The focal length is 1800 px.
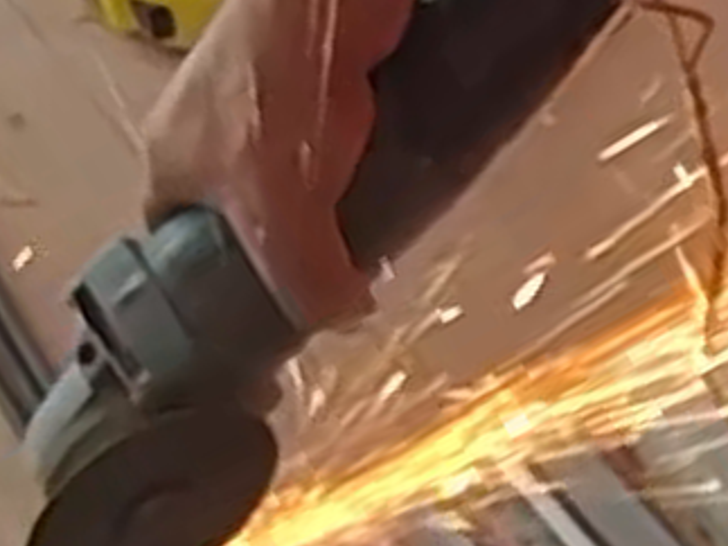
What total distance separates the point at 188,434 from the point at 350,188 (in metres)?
0.097

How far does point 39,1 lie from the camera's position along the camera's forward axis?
0.859 metres

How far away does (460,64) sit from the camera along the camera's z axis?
0.586 m

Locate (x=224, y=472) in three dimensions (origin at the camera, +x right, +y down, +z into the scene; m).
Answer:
(-0.048, 0.069, 0.617)

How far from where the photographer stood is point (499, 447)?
0.688 metres

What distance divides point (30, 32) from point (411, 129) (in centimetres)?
32.0

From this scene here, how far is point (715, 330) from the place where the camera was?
0.721m

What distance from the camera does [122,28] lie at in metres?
0.829

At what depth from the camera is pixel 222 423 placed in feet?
1.965

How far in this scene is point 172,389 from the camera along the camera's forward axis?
1.893 feet

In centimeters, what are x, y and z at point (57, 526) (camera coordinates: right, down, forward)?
(-10.0, 8.2, 57.7)

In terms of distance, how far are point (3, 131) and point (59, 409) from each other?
0.761 ft

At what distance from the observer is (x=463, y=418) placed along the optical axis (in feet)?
2.250

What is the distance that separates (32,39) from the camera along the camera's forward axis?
84.5 cm

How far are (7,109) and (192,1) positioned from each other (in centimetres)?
9.7

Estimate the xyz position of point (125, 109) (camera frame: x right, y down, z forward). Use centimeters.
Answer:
(-10.7, -7.3, 80.1)
